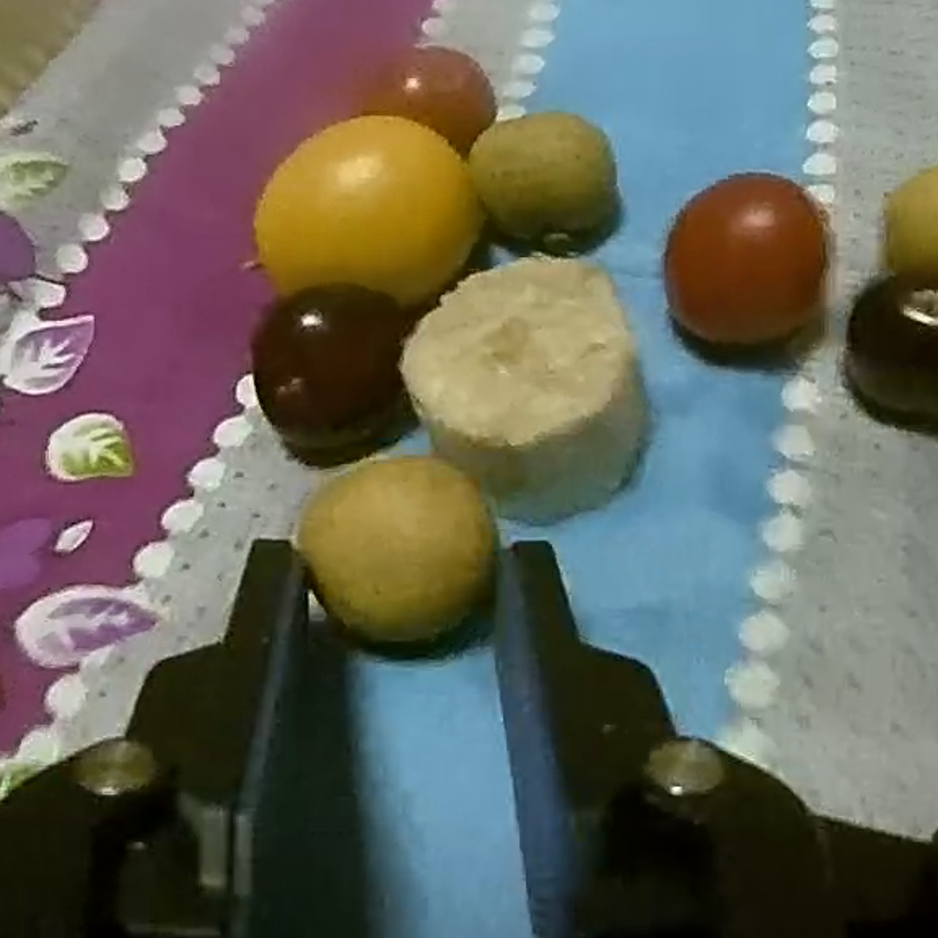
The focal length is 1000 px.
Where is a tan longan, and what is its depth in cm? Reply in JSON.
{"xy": [399, 547], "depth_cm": 11.9}
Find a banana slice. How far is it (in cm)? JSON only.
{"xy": [530, 390], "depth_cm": 13.3}
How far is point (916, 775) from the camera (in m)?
0.102
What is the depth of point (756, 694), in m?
0.115
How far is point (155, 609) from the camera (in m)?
0.141
